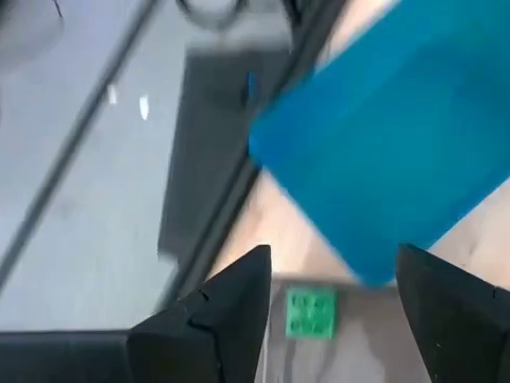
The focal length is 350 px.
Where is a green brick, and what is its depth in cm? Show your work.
Location: (309, 312)
Endpoints: (310, 338), (311, 285)
Apparent span = √((311 - 310)² + (338 - 285)²) = 53 px
Physical span ≈ 3.4 cm
Distance from the camera = focal length × physical span / apparent span = 350 × 3.4 / 53 = 22.5 cm
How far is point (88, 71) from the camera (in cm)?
142.9
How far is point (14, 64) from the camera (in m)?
1.527
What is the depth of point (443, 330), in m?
0.078
